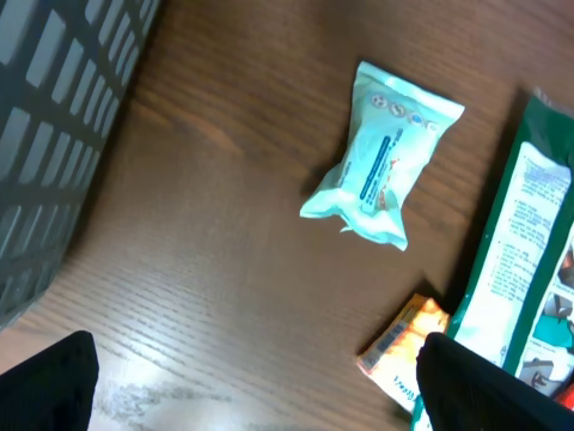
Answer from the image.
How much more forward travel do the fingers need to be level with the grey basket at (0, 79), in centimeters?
5.2
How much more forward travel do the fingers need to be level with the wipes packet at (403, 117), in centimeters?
21.6
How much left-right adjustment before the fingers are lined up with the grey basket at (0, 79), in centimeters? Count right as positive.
-7.6
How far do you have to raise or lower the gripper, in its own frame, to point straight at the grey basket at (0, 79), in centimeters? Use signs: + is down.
-5.8
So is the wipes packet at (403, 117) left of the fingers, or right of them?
right
